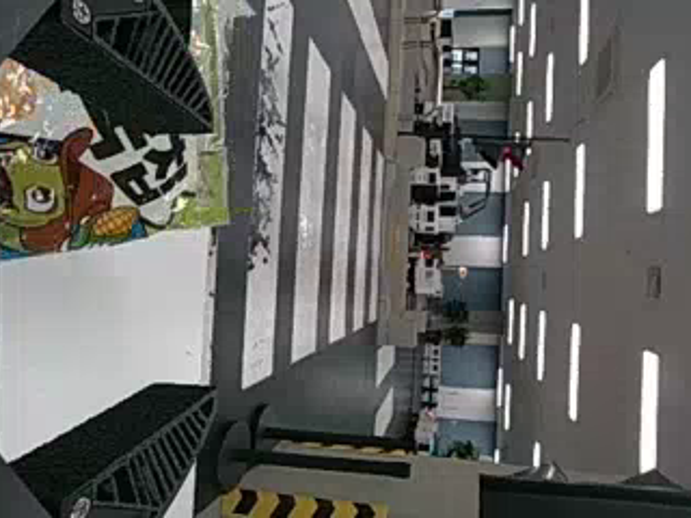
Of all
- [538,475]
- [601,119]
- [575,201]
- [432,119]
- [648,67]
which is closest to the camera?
[538,475]

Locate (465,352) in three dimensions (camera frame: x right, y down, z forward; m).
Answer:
(3.542, 2.766, 13.547)

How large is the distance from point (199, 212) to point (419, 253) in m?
8.718

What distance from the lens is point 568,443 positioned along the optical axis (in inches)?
233.72

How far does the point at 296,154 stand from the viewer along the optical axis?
3109mm

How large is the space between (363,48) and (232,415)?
3989mm

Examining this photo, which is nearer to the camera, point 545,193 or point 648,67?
point 648,67

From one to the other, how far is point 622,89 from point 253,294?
4359mm

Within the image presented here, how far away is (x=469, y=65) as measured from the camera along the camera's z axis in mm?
13508

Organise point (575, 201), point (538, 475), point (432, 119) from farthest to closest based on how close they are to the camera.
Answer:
point (432, 119) > point (575, 201) > point (538, 475)

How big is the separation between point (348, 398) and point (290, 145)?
296.3 centimetres

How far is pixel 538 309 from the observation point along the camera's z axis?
844.9 cm

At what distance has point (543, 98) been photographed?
8581 mm

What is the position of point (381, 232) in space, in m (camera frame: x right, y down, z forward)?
(0.504, -0.372, 6.444)

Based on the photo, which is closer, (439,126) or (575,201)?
(575,201)

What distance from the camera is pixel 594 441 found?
4930 mm

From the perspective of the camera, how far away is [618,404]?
4.256 metres

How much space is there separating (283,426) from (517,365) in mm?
8796

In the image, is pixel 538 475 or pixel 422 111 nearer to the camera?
pixel 538 475

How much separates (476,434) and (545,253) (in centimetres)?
731.6

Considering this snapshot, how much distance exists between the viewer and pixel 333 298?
4177mm

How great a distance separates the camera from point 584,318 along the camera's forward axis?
560.7cm

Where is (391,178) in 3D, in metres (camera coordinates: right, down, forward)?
(0.704, -1.206, 6.945)
